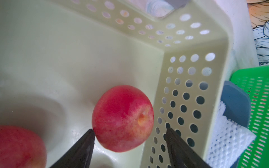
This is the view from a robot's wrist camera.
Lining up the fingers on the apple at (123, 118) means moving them 0.7 centimeters to the left and 2.4 centimeters up.
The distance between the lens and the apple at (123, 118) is 8.1 centimeters.
